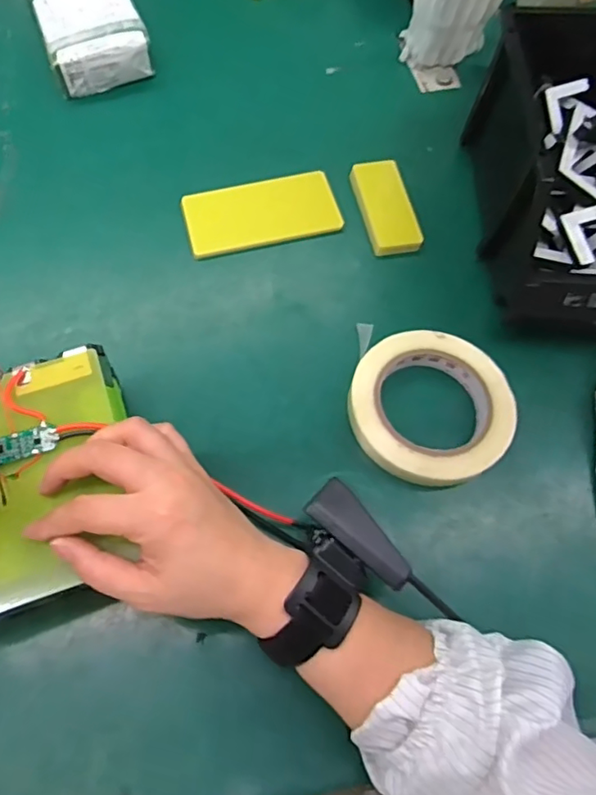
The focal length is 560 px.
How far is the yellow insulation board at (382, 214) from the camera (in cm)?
51.1
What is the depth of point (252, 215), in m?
0.508
